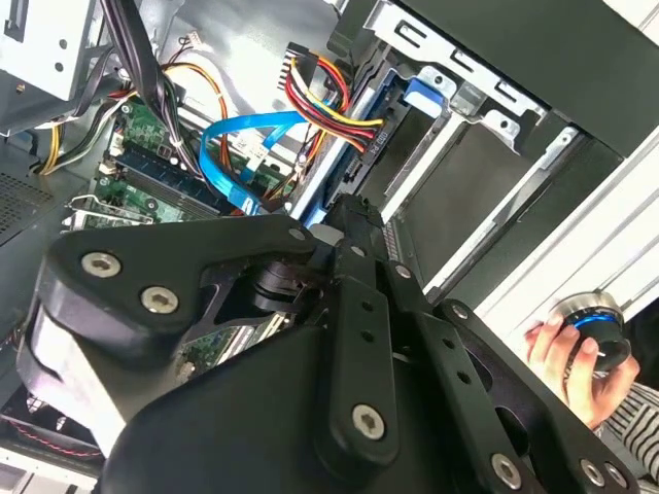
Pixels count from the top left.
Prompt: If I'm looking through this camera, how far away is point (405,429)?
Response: 7.4 centimetres

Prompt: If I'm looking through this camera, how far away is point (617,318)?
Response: 40.2 centimetres

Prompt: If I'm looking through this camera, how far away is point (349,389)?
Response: 6.6 centimetres

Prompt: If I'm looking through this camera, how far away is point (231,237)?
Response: 9.6 centimetres

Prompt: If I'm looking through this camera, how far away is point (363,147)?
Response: 18.5 centimetres

